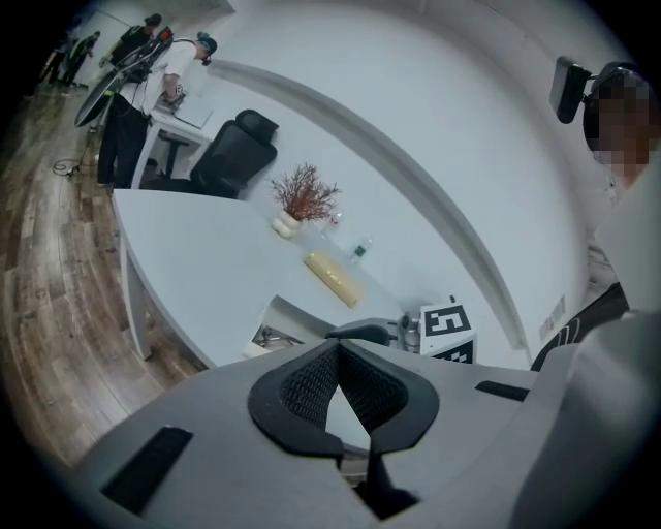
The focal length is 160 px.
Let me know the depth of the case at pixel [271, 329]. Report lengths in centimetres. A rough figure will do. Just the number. 21
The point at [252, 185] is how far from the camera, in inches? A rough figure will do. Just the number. 41
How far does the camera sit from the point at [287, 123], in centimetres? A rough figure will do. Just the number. 90
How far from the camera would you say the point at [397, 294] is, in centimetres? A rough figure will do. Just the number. 112
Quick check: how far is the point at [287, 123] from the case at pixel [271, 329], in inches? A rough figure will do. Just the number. 53
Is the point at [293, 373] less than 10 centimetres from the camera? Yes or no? yes
